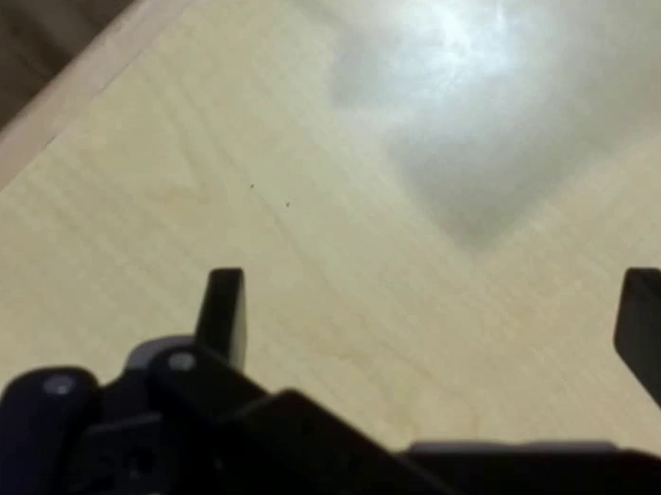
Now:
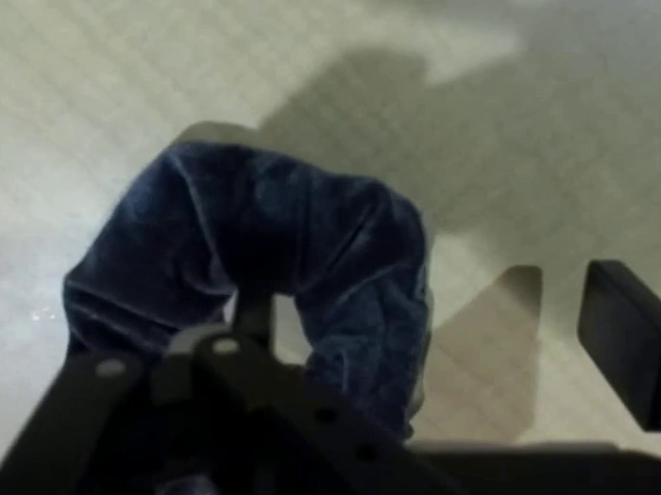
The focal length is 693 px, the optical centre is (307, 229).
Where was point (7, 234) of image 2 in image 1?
out of view
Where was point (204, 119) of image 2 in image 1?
out of view
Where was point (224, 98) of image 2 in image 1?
out of view
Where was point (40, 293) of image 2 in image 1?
out of view
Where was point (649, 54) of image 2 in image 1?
hidden
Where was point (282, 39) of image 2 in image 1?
hidden
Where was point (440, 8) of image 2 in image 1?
hidden
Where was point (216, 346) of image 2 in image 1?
on the gripper
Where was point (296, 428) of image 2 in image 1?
on the gripper
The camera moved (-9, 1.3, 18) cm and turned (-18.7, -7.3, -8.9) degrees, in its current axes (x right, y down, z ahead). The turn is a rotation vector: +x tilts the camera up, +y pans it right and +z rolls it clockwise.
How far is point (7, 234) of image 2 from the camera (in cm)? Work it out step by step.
Match in image 1: out of view, so can't triangulate
Estimated depth ~ 17.9 cm
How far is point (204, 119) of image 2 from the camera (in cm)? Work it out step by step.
Match in image 1: out of view, so can't triangulate
Estimated depth ~ 17.1 cm
